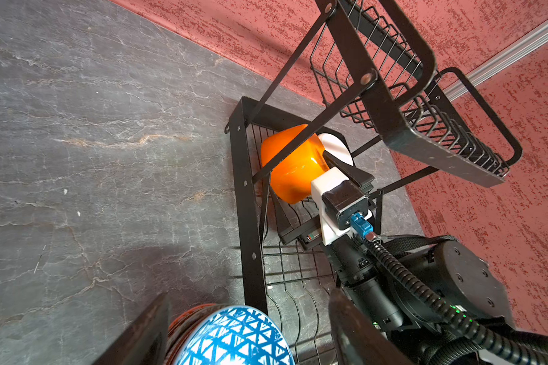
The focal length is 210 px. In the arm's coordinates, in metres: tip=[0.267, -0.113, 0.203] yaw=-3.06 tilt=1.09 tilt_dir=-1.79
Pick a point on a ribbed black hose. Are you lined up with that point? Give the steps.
Ribbed black hose: pixel (413, 284)
Going straight down, the gripper lands at: (167, 310)
Gap right in the image ≈ 0.152 m
Gap up in the image ≈ 0.015 m
Image right, in the arm's axes = (cos(yaw), sin(yaw)) = (cos(-3.06), sin(-3.06)) = (-0.997, -0.082)
Image up, in the arm's axes = (-sin(yaw), cos(yaw)) = (0.082, -0.997)
Move = gap right · image right + gap up · image up = 0.152 · (-0.997, -0.082) + 0.015 · (0.082, -0.997) = (-0.150, -0.027) m
New position = tip + move = (0.267, -0.113) + (-0.150, -0.027) = (0.117, -0.140) m
Distance to move = √((-0.150)² + (-0.027)²) = 0.152 m
Lined up (within 0.02 m)? 0.152 ≥ 0.02, so no
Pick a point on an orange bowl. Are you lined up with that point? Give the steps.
Orange bowl: pixel (294, 175)
Going straight down, the gripper lands at: (167, 310)
Gap right in the image ≈ 0.131 m
Gap up in the image ≈ 0.162 m
Image right, in the arm's axes = (cos(yaw), sin(yaw)) = (cos(-3.06), sin(-3.06)) = (-0.997, -0.082)
Image up, in the arm's axes = (-sin(yaw), cos(yaw)) = (0.082, -0.997)
Move = gap right · image right + gap up · image up = 0.131 · (-0.997, -0.082) + 0.162 · (0.082, -0.997) = (-0.117, -0.172) m
New position = tip + move = (0.267, -0.113) + (-0.117, -0.172) = (0.150, -0.285) m
Distance to move = √((-0.117)² + (-0.172)²) = 0.208 m
Lined up (within 0.02 m)? 0.208 ≥ 0.02, so no
